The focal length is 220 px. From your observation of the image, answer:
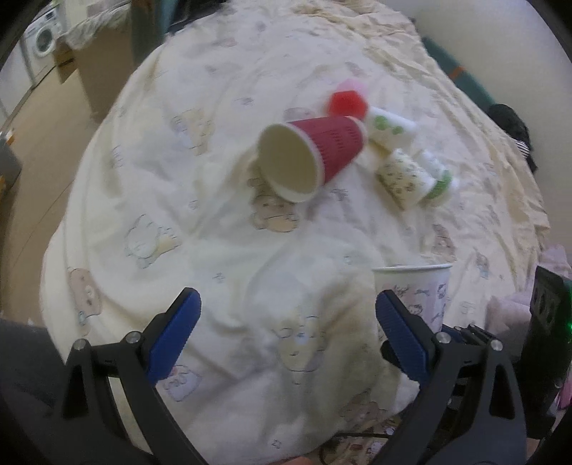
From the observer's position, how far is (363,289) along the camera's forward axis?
218mm

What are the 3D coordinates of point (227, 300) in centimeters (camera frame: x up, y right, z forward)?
(-5.5, -4.7, 16.1)

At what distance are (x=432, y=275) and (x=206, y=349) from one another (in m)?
0.17

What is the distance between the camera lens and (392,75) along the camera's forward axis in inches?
19.89

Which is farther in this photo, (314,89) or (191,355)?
(314,89)

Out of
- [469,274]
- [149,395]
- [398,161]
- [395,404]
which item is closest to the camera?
[149,395]

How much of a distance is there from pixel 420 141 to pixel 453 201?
0.469ft

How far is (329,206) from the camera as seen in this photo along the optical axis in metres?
0.25

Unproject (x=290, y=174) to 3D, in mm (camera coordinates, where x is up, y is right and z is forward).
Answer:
(58, 3, 224)

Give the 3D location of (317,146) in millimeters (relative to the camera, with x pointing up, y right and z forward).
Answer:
(75, 27, 185)

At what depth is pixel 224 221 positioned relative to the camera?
20.7cm

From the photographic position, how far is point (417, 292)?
13.3cm

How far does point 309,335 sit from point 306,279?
0.05 metres

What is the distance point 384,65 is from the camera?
0.55 m

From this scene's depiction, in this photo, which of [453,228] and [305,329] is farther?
[453,228]

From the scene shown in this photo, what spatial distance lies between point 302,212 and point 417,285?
144mm

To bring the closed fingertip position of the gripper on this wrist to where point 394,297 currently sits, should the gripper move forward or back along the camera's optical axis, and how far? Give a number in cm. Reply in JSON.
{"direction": "back", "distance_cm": 2.7}

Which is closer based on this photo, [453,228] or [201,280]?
[201,280]

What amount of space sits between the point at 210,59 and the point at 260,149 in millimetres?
200

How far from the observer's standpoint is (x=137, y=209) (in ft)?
0.53

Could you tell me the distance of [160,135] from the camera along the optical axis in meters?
0.20

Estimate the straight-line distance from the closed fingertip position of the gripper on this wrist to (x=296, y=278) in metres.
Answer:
0.07

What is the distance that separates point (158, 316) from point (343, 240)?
199mm

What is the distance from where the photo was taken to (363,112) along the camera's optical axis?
0.966ft

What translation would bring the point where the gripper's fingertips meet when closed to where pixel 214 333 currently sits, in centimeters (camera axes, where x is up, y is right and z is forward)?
(-3.9, -5.2, 0.9)

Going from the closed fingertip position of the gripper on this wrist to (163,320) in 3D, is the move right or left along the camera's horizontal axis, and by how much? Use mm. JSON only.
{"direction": "left", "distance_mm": 53}

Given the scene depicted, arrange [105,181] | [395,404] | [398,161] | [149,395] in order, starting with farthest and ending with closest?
[398,161] > [395,404] > [105,181] > [149,395]
